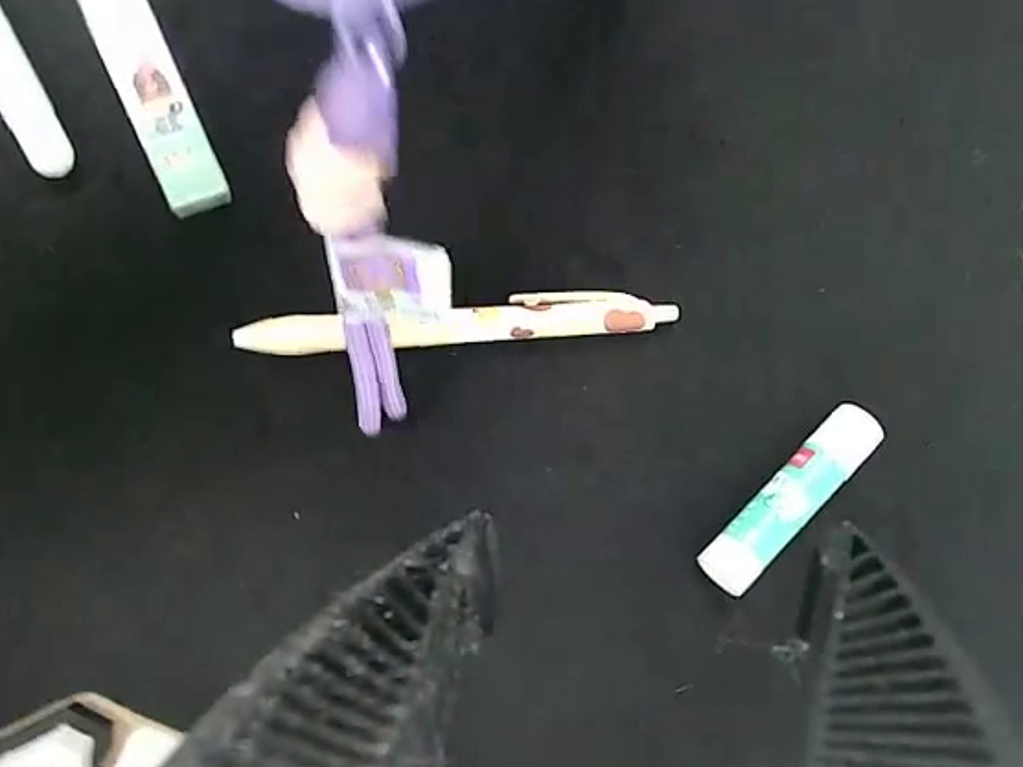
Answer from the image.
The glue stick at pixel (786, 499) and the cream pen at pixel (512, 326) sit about 0.120 meters from each other.
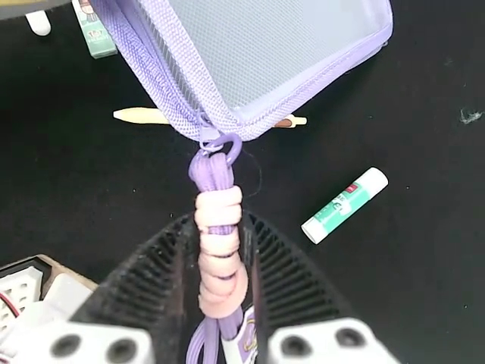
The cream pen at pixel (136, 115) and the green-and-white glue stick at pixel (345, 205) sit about 0.187 meters from each other.
